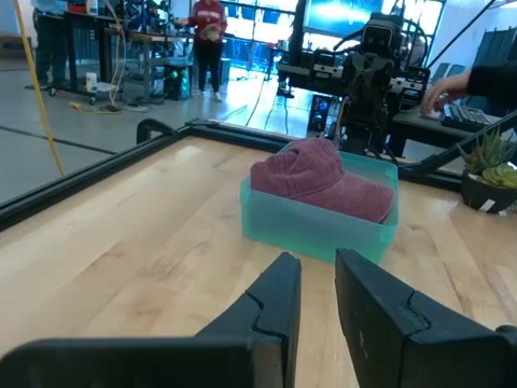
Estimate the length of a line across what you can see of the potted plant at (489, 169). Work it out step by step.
Actual span ~ 13.2 cm
Opposite edges: (481, 142), (501, 211)
Span in the image = sqrt((501 - 481)**2 + (211 - 142)**2) = 72 px
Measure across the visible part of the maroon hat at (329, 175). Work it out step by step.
Actual span ~ 16.6 cm
Opposite edges: (268, 158), (395, 193)
Span in the image = sqrt((395 - 268)**2 + (193 - 158)**2) = 132 px
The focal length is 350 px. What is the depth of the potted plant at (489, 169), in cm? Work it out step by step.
Distance = focal length * actual span / span in the image = 350 * 13.2 / 72 = 64.2 cm
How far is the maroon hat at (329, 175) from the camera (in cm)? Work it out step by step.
Distance = focal length * actual span / span in the image = 350 * 16.6 / 132 = 44.0 cm
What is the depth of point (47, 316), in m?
0.276
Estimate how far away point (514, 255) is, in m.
0.501
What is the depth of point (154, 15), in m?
4.257
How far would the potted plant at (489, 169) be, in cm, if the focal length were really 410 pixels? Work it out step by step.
Distance = focal length * actual span / span in the image = 410 * 13.2 / 72 = 75.2 cm
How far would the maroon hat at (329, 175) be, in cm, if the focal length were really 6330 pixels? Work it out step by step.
Distance = focal length * actual span / span in the image = 6330 * 16.6 / 132 = 796.0 cm
